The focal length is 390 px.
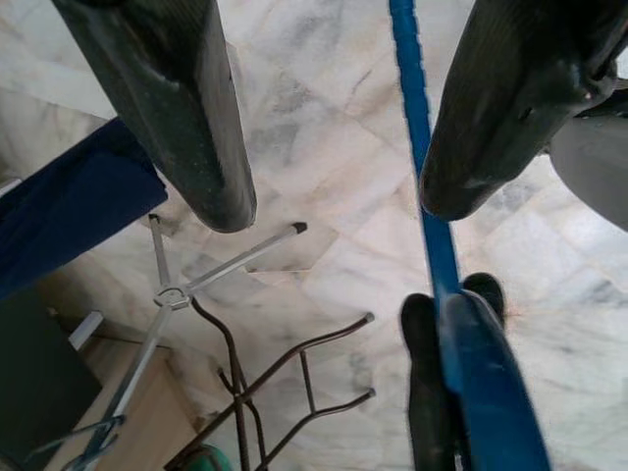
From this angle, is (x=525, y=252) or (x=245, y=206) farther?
(x=525, y=252)

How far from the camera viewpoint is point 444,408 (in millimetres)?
127

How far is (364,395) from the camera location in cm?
136.3

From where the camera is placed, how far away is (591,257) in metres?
0.870

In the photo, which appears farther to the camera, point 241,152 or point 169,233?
point 169,233

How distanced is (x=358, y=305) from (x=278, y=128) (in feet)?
1.839

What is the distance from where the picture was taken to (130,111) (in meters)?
0.062

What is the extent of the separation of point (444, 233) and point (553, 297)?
990 millimetres

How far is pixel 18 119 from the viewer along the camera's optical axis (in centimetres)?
102.3

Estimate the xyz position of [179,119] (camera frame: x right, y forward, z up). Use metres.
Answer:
(-0.021, 0.060, 0.019)

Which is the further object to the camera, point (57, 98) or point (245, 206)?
point (57, 98)

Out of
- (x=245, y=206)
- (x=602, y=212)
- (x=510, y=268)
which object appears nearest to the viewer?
(x=245, y=206)

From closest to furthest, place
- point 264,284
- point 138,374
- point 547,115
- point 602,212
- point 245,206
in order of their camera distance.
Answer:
point 547,115 → point 245,206 → point 602,212 → point 138,374 → point 264,284

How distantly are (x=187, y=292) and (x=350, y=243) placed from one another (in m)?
0.416

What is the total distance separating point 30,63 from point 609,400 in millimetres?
1783

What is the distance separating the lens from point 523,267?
3.031 feet

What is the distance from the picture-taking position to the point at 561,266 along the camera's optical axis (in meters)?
0.901

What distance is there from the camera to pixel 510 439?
86 millimetres

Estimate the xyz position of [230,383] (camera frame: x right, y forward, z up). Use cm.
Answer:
(-33.9, 154.7, -56.6)

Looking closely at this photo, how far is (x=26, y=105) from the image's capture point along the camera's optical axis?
988 mm

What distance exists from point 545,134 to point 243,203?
6.0 cm

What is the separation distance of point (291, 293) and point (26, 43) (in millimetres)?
904

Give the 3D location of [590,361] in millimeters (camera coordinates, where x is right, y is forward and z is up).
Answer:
(751, 1049, -328)
